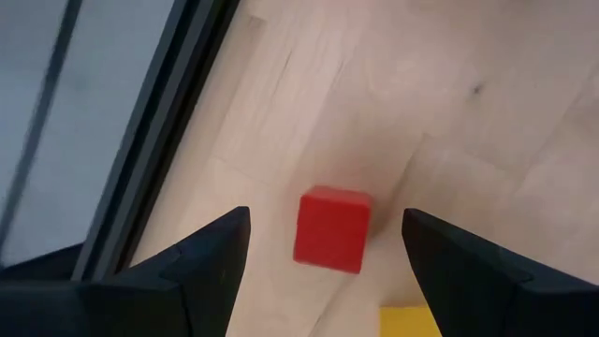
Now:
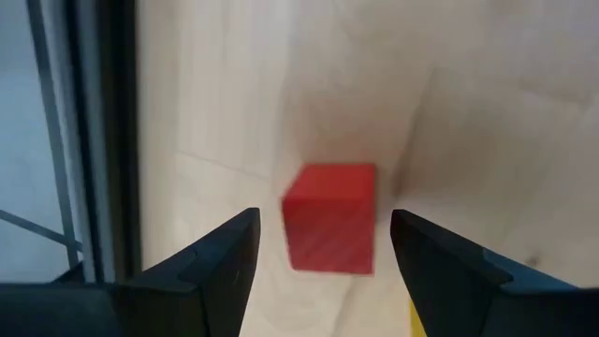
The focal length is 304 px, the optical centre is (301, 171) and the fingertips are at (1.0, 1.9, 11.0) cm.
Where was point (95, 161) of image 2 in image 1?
[144, 149]
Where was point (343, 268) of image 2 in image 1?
[338, 265]
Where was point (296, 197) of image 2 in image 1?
[308, 203]
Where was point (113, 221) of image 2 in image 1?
[132, 206]
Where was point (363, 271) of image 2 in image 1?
[353, 271]
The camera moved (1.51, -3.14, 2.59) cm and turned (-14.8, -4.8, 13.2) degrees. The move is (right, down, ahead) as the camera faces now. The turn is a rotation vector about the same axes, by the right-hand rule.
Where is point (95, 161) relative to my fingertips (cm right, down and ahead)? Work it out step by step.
In image 1: (144, 149)
Lens distortion: small
Without the rotation = (144, 149) rotated by (14.8, 4.8, -13.2) degrees = (160, 104)
Parallax in x = 160 - 95 = 65 px
Pixels from centre = 160 - 301 = -141 px
Depth = (focal length * move right - pixels from centre * move ahead) / parallax = (304 * 1.51 - (-141) * 2.59) / 65 = (459.04 - (-365.19)) / 65 = 824.23 / 65 = 12.7 cm
Right of the camera = (x - centre x) * depth / focal length = (95 - 301) * 12.7 / 304 = -8.6 cm
Down from the camera = (y - centre y) * depth / focal length = (161 - 171) * 12.7 / 304 = -0.4 cm
From the fingertips = (right, down, depth) - fingertips = (-8.6, -0.4, 12.7) - (1.0, 1.9, 11.0) = (-9.6, -2.3, 1.7) cm
Is that point where the fingertips would close? no
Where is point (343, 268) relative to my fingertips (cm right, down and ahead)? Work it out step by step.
In image 1: (338, 265)
Lens distortion: small
Without the rotation = (338, 265) rotated by (14.8, 4.8, -13.2) degrees = (373, 172)
Parallax in y = 172 - 268 = -96 px
Pixels from centre = 172 - 171 = 1 px
Depth = (focal length * move down - pixels from centre * move ahead) / parallax = (304 * (-3.14) - 1 * 2.59) / (-96) = (-954.56 - 2.59) / (-96) = -957.15 / (-96) = 10.0 cm
Right of the camera = (x - centre x) * depth / focal length = (343 - 301) * 10.0 / 304 = 1.4 cm
Down from the camera = (y - centre y) * depth / focal length = (268 - 171) * 10.0 / 304 = 3.2 cm
From the fingertips = (right, down, depth) - fingertips = (1.4, 3.2, 10.0) - (1.0, 1.9, 11.0) = (0.4, 1.3, -1.0) cm
Is that point where the fingertips would close? yes
